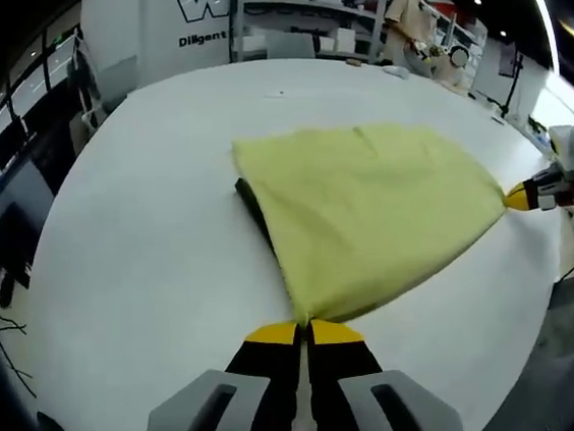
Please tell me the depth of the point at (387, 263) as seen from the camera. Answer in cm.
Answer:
Roughly 14.5 cm from the viewpoint.
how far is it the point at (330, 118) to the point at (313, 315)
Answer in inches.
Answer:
Around 12.1 in.
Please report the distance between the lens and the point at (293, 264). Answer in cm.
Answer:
Depth: 14.7 cm.
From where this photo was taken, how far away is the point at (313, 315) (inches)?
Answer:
I'd say 4.8 in.
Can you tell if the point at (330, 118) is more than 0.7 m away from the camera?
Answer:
no
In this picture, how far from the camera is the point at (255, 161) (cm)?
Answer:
Close to 22.9 cm.
